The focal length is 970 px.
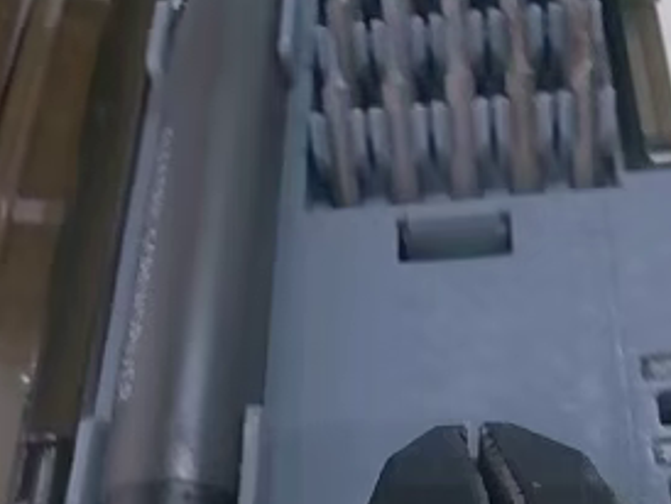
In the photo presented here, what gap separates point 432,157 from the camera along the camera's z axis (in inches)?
5.23

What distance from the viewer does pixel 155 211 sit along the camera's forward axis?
0.119 metres

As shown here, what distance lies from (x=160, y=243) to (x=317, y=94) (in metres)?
0.038

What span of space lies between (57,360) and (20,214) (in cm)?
3.4

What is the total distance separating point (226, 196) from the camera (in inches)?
4.71

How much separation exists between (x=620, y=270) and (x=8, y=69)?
11.6cm

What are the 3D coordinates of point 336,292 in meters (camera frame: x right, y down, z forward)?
(0.000, 0.005, 0.123)

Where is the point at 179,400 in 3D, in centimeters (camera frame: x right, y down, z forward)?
(-1.6, 1.6, 10.2)

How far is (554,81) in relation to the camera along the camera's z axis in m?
0.137

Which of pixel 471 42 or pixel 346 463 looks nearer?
pixel 346 463

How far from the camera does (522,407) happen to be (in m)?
0.108

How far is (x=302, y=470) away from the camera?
0.355 feet

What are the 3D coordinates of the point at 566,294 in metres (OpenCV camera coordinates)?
(0.028, 0.005, 0.116)

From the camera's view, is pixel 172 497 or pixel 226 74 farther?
pixel 226 74

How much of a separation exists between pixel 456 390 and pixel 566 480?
32 mm

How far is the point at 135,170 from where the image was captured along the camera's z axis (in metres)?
0.128

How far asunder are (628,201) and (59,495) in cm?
8.1

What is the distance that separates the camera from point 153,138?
0.422 feet

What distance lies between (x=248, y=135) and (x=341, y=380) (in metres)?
0.034

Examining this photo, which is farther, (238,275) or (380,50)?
(380,50)

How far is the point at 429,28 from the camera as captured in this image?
145 mm
